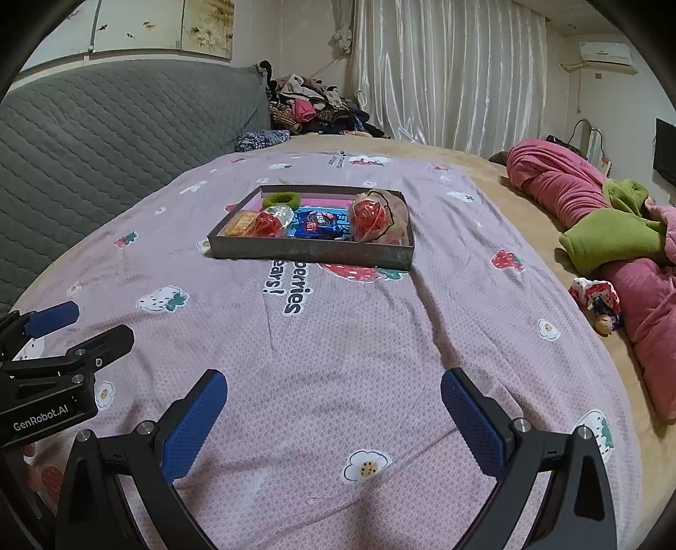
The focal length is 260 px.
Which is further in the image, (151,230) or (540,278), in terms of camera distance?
(151,230)

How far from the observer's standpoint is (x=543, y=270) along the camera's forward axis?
34.7cm

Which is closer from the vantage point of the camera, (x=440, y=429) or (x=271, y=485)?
(x=271, y=485)

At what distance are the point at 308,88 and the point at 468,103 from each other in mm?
1618

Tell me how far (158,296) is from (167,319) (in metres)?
0.06

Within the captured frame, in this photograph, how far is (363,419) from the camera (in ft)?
0.58

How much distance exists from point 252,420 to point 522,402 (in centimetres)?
22.3

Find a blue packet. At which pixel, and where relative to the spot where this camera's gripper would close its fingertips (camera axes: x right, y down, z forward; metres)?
(319, 224), offset (-0.025, -0.143, 0.251)

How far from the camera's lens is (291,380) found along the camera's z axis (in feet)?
0.65

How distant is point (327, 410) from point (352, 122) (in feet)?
6.94

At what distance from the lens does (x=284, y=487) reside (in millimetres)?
136

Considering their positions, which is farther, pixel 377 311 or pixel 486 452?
pixel 377 311

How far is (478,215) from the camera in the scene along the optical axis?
0.49 meters

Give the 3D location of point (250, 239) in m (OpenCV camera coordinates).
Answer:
(-0.121, -0.080, 0.347)

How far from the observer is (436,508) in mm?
122

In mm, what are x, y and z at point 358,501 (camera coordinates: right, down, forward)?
(15, 134, 130)

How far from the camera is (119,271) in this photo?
32.0 cm

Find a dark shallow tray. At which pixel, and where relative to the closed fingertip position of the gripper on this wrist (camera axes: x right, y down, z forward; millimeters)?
(313, 255), offset (-32, -92, 223)

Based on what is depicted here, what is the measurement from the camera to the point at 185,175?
695mm

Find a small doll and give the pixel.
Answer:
[598, 303]
